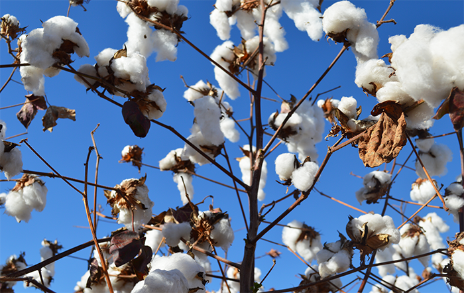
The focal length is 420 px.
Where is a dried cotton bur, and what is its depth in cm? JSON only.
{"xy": [130, 203], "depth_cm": 61.3}
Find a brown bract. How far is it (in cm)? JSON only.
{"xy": [383, 136], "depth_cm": 41.3}
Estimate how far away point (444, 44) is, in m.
0.37
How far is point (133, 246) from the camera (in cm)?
54.2
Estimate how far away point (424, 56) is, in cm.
37.5
